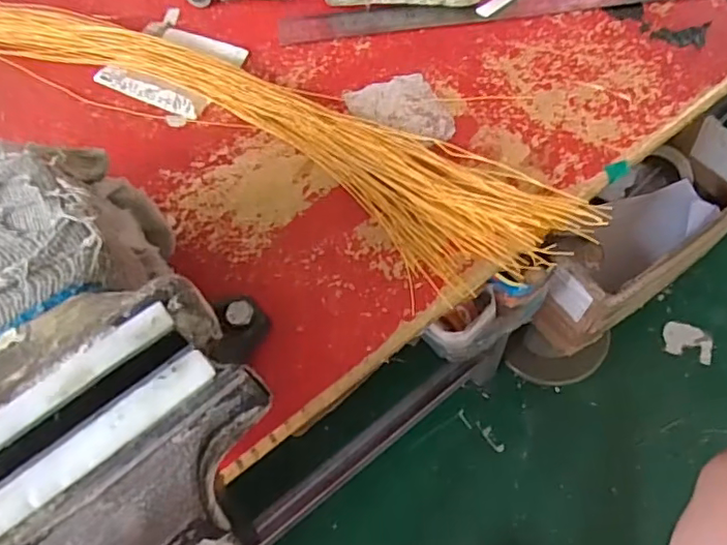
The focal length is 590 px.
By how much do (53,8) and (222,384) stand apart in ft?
1.372

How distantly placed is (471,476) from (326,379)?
792 millimetres

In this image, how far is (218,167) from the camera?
0.389 m

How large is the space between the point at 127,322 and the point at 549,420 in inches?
38.50

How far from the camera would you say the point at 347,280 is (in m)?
0.339

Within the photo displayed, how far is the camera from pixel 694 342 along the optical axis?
1.081m

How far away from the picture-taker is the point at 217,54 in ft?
1.395

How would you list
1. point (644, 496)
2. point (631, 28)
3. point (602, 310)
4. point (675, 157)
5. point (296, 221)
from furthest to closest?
point (644, 496)
point (675, 157)
point (602, 310)
point (631, 28)
point (296, 221)

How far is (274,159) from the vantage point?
0.385m

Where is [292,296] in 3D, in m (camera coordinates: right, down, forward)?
(-0.039, 0.013, 0.338)

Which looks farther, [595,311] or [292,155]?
[595,311]

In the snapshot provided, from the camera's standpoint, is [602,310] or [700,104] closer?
[700,104]

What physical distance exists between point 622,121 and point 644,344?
0.836 meters

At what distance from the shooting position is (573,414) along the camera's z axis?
3.434 ft

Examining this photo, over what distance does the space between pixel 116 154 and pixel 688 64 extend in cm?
39.8

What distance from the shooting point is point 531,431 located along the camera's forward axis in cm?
104.3

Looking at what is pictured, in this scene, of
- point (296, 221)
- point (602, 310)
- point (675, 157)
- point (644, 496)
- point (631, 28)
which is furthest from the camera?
point (644, 496)

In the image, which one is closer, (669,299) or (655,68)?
(655,68)

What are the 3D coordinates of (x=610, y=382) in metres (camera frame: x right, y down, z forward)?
(0.455, 0.201, 1.061)

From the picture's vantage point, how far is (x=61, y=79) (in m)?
0.434

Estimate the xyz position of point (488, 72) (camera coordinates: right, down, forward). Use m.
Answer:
(0.090, -0.142, 0.409)

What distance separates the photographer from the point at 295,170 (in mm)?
380

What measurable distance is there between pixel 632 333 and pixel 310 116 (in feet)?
3.055
